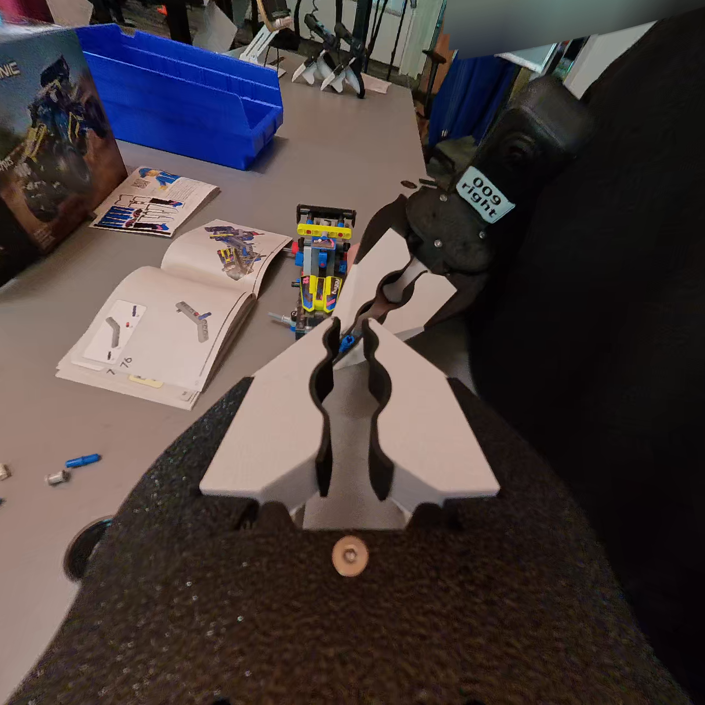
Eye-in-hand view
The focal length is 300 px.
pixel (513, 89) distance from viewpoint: 211.5 centimetres
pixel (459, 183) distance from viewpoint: 21.1 centimetres
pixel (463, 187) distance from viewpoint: 21.1 centimetres
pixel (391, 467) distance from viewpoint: 6.9 centimetres
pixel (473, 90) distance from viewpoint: 216.1 centimetres
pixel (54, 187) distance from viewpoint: 29.1 centimetres
